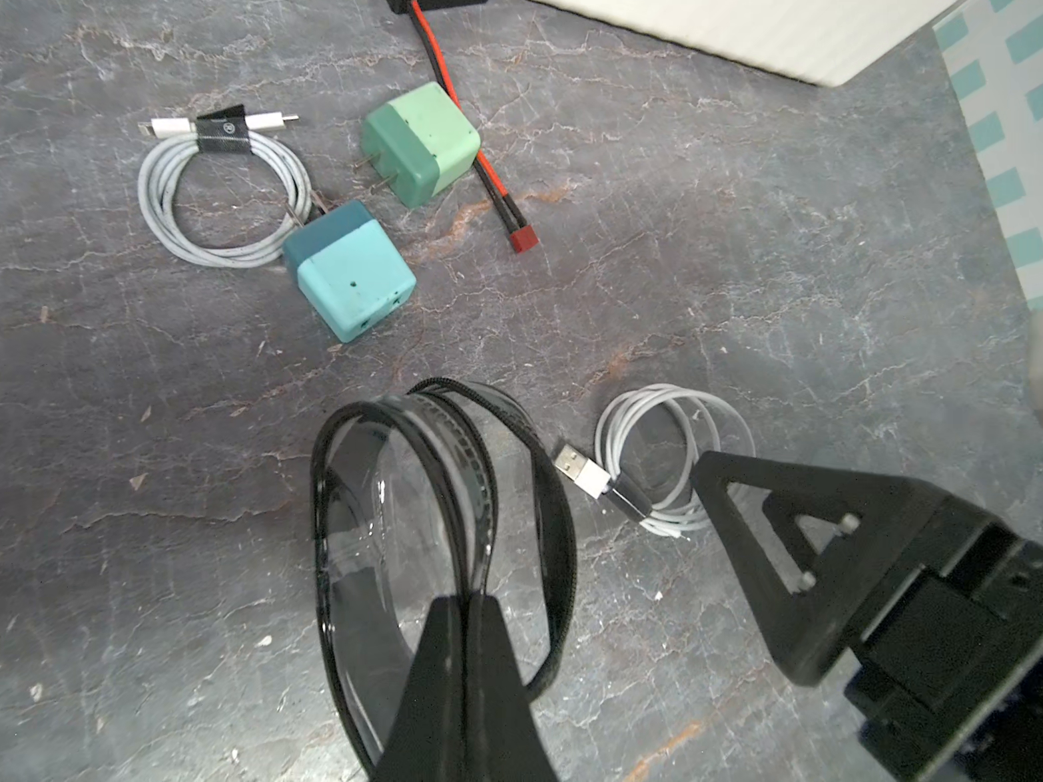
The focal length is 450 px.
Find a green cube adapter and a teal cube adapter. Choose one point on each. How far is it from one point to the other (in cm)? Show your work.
Green cube adapter: pixel (421, 142), depth: about 21.4 cm
Teal cube adapter: pixel (353, 273), depth: about 19.0 cm
Gap across the image: about 6.9 cm
Depth gap = 21.4 - 19.0 = 2.4 cm
Total distance = sqrt(gap across the image^2 + depth gap^2) = sqrt(6.9^2 + 2.4^2) = 7.3 cm
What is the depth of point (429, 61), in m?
0.260
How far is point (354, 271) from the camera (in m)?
0.190
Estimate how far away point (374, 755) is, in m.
0.136
